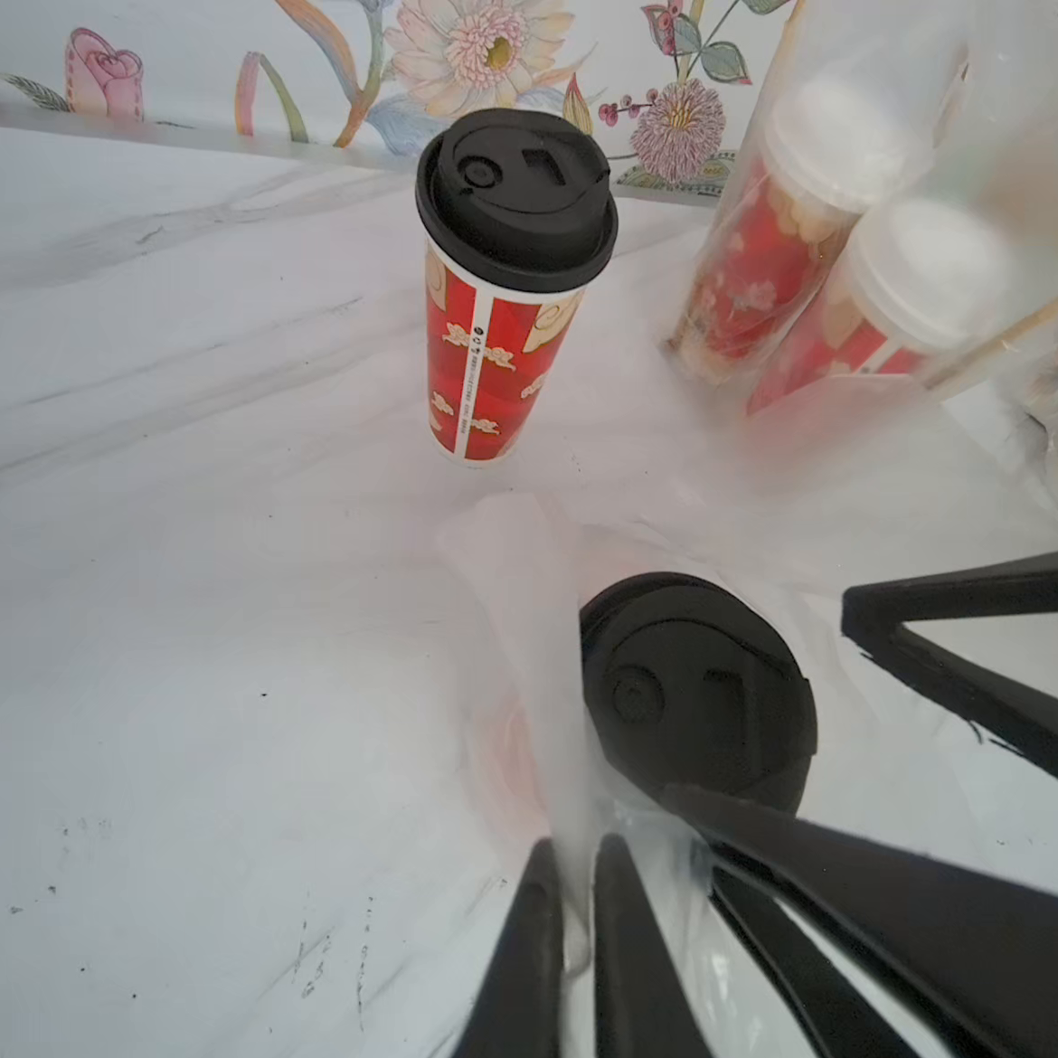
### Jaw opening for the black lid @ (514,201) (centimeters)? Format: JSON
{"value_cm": 8}

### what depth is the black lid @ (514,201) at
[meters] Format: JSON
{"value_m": 0.24}

